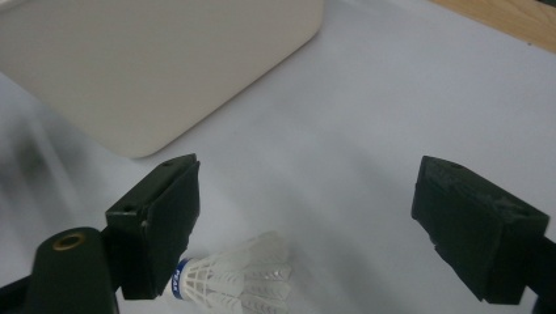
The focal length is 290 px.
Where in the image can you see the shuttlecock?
(228, 278)

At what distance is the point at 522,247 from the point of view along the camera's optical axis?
62 millimetres

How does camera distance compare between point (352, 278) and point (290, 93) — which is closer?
point (352, 278)

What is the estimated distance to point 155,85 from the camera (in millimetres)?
195

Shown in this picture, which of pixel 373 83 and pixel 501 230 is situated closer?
pixel 501 230

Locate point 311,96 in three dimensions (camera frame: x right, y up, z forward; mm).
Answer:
(31, 56, 264)

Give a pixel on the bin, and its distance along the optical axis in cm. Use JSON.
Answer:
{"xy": [143, 66], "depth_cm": 17.9}

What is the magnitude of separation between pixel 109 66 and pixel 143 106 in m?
0.040

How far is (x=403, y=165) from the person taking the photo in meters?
0.222

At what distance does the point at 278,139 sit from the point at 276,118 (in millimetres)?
22

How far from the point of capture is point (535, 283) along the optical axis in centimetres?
6.2

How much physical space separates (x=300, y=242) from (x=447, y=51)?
23.0 cm

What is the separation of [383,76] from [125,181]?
0.250 m

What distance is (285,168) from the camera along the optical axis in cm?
23.2

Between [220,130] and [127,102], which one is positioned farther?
[220,130]

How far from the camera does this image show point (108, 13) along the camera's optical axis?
5.73 inches

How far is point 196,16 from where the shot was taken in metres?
0.180

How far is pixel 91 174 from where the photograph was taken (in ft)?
0.819

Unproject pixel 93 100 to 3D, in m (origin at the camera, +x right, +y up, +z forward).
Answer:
(-0.113, 0.035, 0.175)
